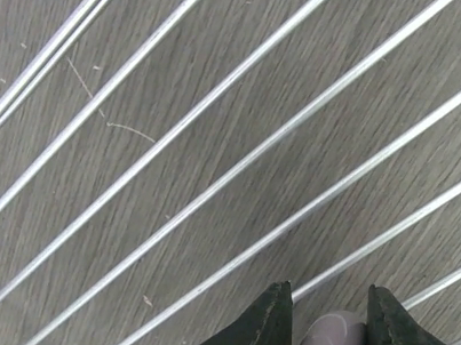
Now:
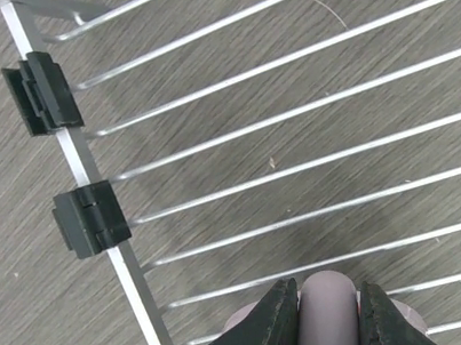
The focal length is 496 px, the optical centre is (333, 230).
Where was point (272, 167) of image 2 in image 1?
[149, 304]
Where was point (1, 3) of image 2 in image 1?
out of view
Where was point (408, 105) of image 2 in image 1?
[254, 203]
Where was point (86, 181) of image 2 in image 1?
out of view
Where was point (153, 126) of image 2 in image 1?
[24, 295]
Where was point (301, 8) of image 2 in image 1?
[104, 137]
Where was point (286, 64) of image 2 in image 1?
[115, 198]
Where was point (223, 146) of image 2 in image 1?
[95, 297]
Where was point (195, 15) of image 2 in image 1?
[10, 177]
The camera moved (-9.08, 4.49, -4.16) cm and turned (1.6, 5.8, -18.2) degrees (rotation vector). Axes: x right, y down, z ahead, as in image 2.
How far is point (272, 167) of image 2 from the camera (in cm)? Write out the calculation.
Match in image 1: (149, 304)
Lens distortion: small
With the camera's turn undone = (149, 304) rotated by (-1.6, -5.8, 18.2) degrees = (72, 249)
Parallax in x = 72 - 272 = -200 px
Pixels from centre = 72 - 333 = -261 px
Depth = (focal length · move right - pixels from centre · move ahead) / parallax = (496 · (-9.08) - (-261) · (-4.16)) / (-200) = (-4503.68 - 1085.76) / (-200) = -5589.44 / (-200) = 27.9 cm
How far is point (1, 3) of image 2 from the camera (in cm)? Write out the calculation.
Match in image 1: out of view, so can't triangulate
Depth by eye ≈ 20.7 cm
